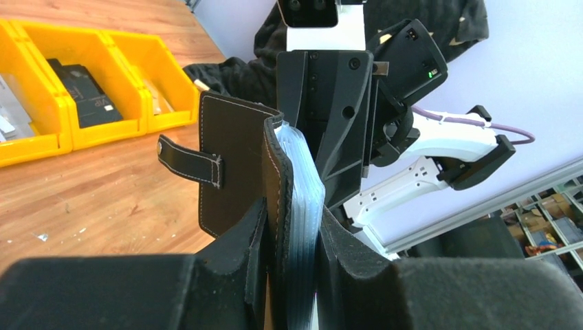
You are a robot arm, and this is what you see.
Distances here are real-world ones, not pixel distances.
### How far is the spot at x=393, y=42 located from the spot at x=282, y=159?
21.5 centimetres

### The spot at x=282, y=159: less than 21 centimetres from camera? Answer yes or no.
yes

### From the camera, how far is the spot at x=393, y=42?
26.3 centimetres

